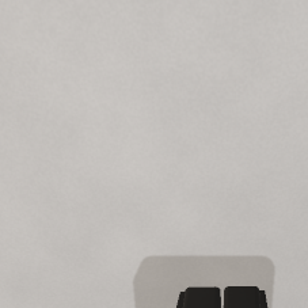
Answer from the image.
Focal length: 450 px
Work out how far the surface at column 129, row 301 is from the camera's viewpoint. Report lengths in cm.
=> 13.6 cm
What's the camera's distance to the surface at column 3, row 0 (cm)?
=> 11.0 cm
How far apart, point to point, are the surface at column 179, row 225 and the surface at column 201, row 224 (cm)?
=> 0.6 cm
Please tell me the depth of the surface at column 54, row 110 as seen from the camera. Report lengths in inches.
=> 4.6 in
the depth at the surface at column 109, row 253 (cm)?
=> 13.0 cm
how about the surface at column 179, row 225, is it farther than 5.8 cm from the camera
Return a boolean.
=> true
